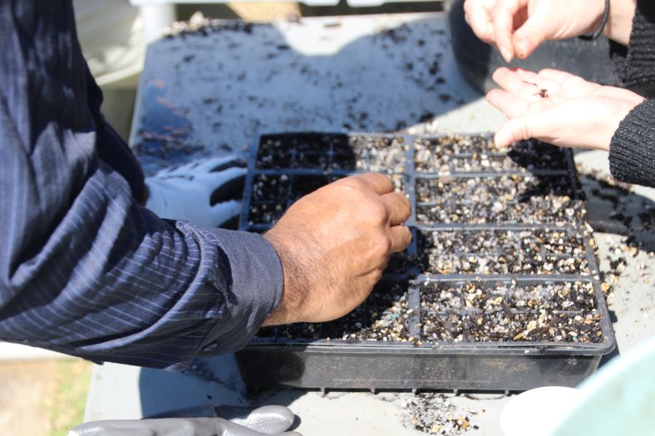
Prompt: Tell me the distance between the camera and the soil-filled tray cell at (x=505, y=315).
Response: 84.8 cm

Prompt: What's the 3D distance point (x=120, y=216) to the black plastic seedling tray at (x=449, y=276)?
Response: 28.8 cm

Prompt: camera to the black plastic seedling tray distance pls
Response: 87.9 cm

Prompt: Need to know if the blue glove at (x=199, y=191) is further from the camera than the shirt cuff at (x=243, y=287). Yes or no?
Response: Yes

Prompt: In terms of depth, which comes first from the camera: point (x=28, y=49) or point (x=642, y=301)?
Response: Point (x=28, y=49)

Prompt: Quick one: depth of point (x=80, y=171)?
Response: 68.9 cm

